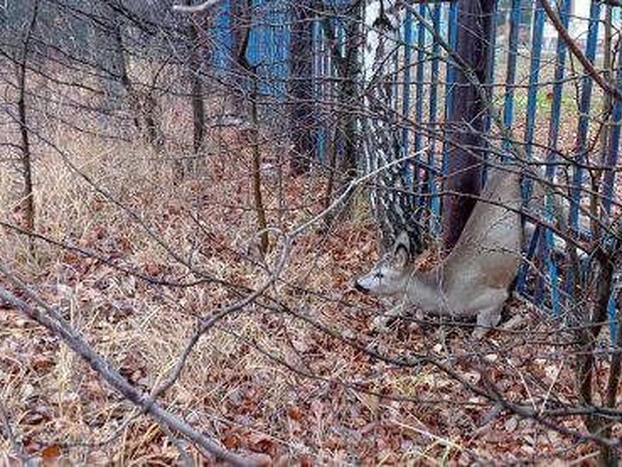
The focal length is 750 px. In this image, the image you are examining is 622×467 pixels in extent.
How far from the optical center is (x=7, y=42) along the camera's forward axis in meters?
6.21

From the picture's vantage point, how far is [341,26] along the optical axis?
182 inches

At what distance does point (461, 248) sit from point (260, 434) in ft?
4.43

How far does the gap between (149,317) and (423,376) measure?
1.33 metres

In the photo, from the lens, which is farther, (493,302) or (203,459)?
(493,302)

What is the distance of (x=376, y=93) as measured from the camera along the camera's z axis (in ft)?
13.4

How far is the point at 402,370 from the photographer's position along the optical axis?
3.31 m

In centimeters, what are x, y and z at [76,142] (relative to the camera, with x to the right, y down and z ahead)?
(-185, -72, 617)

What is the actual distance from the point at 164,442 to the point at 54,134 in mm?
4113

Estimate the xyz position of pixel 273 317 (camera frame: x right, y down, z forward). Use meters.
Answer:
(-0.18, 0.42, 3.78)

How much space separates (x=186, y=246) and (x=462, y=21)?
2149 millimetres

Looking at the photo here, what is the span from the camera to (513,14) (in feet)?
11.0

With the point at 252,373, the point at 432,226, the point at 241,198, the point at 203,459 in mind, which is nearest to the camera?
the point at 203,459

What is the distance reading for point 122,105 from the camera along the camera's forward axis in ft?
20.8

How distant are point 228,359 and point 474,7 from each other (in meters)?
2.04

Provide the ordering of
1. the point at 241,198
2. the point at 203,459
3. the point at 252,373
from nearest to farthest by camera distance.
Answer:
1. the point at 203,459
2. the point at 252,373
3. the point at 241,198

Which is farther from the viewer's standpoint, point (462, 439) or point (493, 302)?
point (493, 302)

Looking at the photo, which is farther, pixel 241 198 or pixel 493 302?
pixel 241 198

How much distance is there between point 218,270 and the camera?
4289 mm

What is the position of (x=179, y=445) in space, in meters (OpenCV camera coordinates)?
(-0.19, 0.32, 1.14)

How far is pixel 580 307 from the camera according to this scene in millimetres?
2392

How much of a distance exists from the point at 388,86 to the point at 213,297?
1462 mm

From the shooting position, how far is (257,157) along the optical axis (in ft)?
13.8
